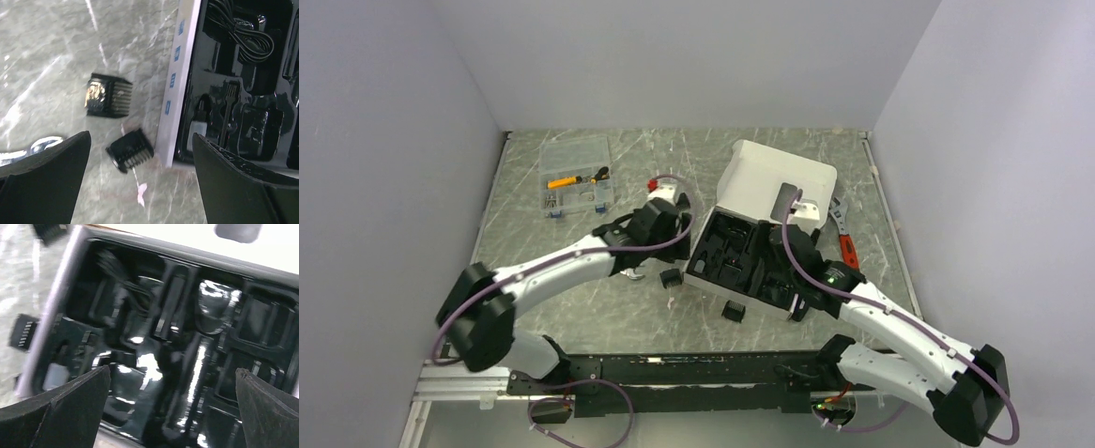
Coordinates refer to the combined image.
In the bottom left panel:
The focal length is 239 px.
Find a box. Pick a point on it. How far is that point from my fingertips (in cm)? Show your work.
Where the fingertips would meet: pixel (170, 372), depth ≈ 14.9 cm
Box: pixel (23, 333), depth ≈ 32.6 cm
Forward = object depth - fingertip depth = 32.6 - 14.9 = 17.7 cm
Right of the fingertips ≈ -21.1 cm
Down from the fingertips ≈ -3.2 cm
Total distance = √(forward² + right² + down²) = √(17.7² + (-21.1)² + (-3.2)²) = 27.7 cm
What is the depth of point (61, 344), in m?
0.27
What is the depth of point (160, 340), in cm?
24.2
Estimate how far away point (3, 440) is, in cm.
6.2
